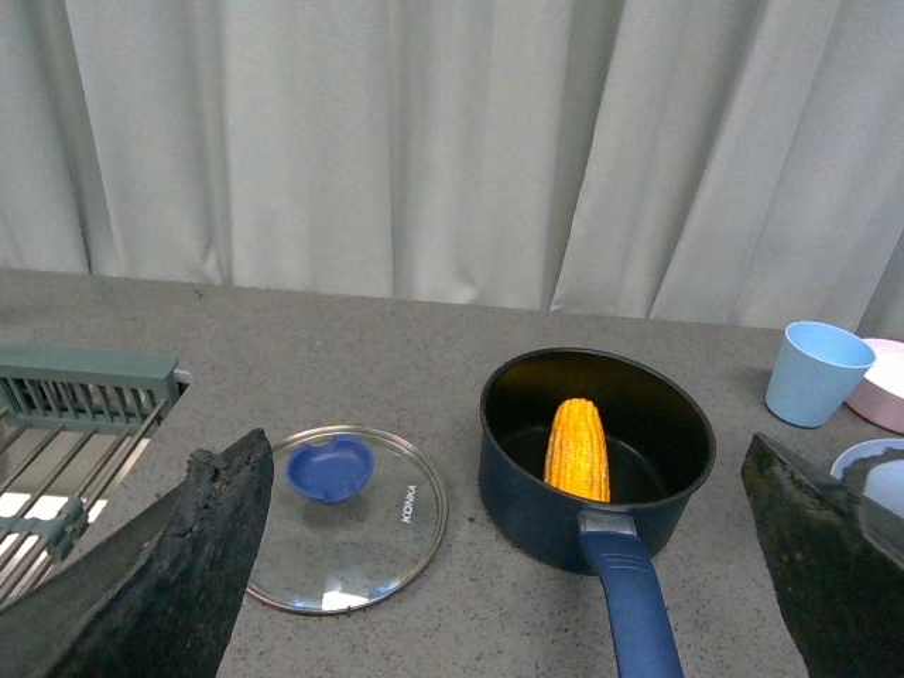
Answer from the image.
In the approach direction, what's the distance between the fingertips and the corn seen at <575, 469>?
22.3 cm.
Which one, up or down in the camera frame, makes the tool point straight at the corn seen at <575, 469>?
Down.
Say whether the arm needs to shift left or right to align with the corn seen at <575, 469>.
Right.
